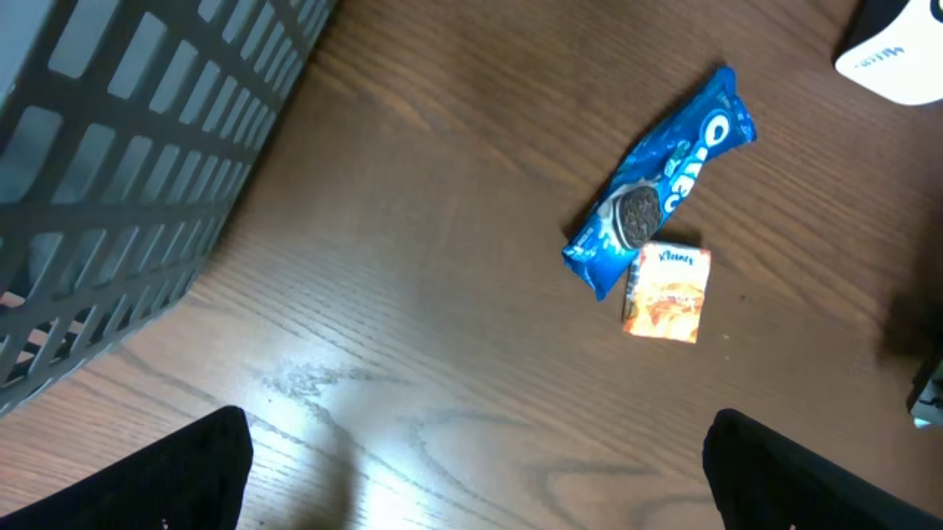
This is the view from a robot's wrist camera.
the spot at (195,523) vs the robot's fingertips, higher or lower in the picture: lower
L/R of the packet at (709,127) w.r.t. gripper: right
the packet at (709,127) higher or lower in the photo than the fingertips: higher
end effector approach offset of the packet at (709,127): 0.277 meters
